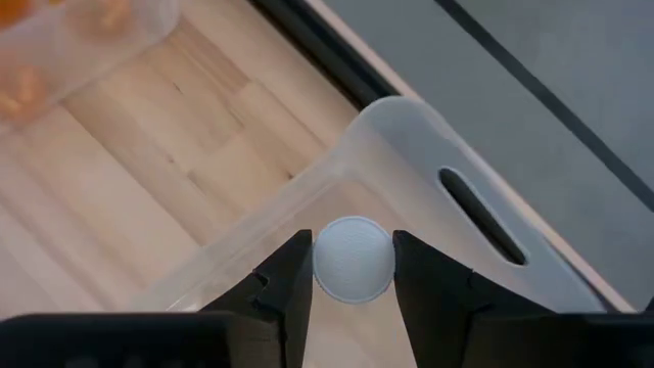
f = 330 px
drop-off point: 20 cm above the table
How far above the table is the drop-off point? The drop-off point is 20 cm above the table.
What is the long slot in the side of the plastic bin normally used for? It is normally used as a handle for gripping and carrying the bin.
Depth of the surface at [585, 115] from the viewer in centimeters? No need to be exact. Use a full sentence. The surface at [585, 115] has a depth from the camera of 118 cm.
please estimate depth for the round white cap at [354, 259]
Use centimeters. No need to be exact. Use a full sentence. The camera sees the round white cap at [354, 259] at a depth of 10 cm.
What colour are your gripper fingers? Your gripper fingers are black.
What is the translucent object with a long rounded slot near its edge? A plastic bin
